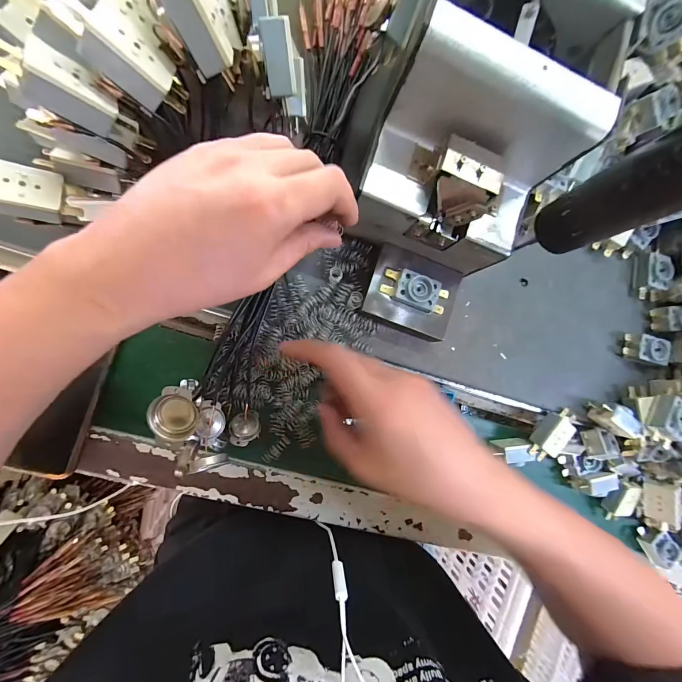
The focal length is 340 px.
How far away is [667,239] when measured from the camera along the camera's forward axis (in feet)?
1.192

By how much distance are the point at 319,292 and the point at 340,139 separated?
132mm

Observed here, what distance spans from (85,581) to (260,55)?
0.665m

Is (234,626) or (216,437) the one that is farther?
(216,437)

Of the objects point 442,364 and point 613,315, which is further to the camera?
point 613,315

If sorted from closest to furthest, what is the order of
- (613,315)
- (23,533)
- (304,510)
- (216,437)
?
(216,437) → (304,510) → (613,315) → (23,533)

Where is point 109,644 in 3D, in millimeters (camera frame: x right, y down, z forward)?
(-124, 163, 182)

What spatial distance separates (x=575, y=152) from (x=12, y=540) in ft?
2.720

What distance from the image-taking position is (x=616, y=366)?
0.362 m

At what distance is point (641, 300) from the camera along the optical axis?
368 mm

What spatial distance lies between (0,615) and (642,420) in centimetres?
80.3

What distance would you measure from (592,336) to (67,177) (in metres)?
0.487

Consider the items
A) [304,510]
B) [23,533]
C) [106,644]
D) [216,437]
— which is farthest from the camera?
[23,533]

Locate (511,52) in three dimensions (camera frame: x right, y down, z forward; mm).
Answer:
(94, -159, 186)

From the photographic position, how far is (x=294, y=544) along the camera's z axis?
318 millimetres

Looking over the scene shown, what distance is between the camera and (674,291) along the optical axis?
0.354m

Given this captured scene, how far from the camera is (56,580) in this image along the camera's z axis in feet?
1.503

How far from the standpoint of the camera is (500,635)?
531mm

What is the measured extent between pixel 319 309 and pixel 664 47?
362 millimetres

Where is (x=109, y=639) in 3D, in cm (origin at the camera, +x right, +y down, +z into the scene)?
(-12.5, 16.2, 18.3)

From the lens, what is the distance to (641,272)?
0.362 m

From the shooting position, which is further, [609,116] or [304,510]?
[304,510]

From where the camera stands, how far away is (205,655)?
0.685ft
